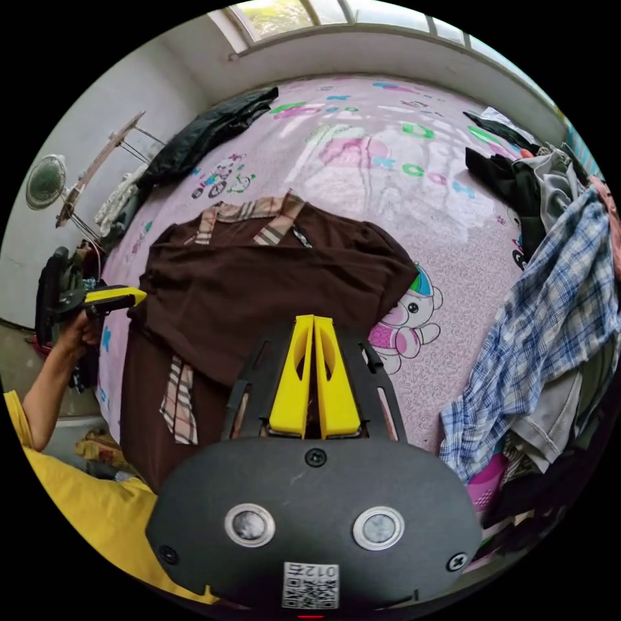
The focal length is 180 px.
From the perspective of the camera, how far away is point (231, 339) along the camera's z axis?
0.784ft

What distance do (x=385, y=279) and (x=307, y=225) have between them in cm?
14.4

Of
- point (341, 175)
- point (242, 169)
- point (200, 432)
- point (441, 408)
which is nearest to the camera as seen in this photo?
point (441, 408)

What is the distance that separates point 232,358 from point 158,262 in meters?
0.31

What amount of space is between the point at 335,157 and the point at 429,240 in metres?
0.27

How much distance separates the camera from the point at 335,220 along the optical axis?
251 mm

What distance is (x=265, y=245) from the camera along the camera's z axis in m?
0.25

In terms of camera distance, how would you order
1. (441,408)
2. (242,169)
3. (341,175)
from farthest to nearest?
(242,169) > (341,175) > (441,408)

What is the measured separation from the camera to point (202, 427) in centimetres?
23.2

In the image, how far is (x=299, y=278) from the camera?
0.23 metres

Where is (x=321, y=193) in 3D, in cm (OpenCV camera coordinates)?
(1.6, -21.8, 27.9)

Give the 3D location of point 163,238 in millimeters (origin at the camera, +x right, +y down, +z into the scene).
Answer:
(-380, -198, 346)

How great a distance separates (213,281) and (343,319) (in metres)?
0.21

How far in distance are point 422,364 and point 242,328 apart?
0.793 ft

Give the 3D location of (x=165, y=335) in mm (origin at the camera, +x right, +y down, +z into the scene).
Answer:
(-254, 34, 254)

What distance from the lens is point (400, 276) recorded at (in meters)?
0.21

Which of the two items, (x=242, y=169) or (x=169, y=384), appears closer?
(x=169, y=384)

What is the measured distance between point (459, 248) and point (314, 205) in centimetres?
24.6

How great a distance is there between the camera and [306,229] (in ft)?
0.85

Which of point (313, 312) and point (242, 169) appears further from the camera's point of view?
point (242, 169)

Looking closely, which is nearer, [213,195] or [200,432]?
[200,432]

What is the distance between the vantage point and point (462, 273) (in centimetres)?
20.4

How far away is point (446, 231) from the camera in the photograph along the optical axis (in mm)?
220
